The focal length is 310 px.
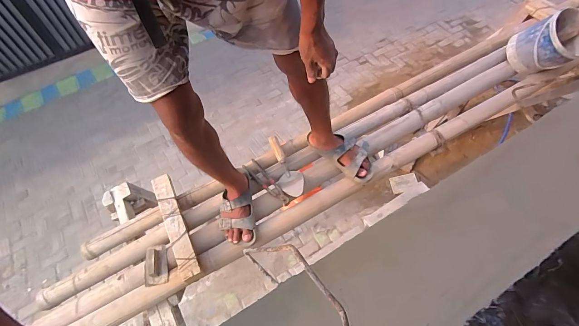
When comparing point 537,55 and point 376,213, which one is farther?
point 376,213

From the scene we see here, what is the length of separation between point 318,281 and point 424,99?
42.77 inches

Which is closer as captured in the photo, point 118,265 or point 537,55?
point 118,265

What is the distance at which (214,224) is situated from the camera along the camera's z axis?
95.4 cm

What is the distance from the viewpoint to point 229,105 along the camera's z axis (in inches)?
112.31

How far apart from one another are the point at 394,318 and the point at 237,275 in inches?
85.31

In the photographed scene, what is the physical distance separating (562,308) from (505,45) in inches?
51.92

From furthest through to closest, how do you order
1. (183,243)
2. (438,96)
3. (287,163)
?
1. (438,96)
2. (287,163)
3. (183,243)

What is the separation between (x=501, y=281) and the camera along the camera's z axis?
0.380 metres

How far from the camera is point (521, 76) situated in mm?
1210

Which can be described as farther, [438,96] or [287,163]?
[438,96]

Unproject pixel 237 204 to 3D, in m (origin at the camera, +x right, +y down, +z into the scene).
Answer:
(-0.159, 0.127, 0.932)

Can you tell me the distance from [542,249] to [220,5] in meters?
0.621

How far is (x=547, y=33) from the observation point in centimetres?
105.0

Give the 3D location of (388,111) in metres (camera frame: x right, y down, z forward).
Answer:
(0.379, -0.195, 1.177)

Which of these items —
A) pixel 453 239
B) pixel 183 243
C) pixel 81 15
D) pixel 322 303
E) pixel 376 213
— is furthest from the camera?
pixel 376 213

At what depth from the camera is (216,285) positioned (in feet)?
7.386

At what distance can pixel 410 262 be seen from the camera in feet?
1.357

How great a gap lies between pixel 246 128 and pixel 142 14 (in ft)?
7.951

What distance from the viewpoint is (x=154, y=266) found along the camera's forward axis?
889 millimetres

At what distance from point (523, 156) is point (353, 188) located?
578 mm

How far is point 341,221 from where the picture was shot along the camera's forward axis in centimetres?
240.2

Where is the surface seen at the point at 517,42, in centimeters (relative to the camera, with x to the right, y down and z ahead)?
(86.7, -45.7, 117.4)
